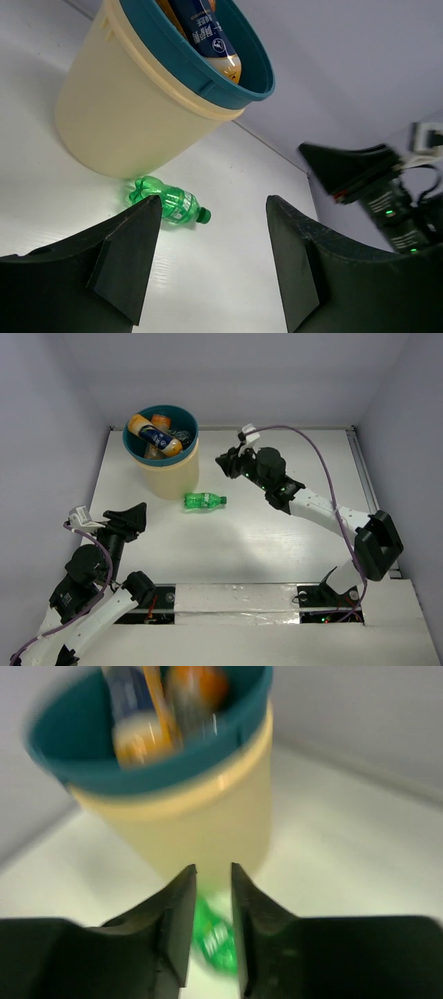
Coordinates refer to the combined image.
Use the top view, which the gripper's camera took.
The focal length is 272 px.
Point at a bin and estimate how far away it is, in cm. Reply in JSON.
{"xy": [124, 117], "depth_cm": 33.0}
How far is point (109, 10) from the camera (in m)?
0.269
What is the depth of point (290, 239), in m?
0.100
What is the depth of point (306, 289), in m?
0.082
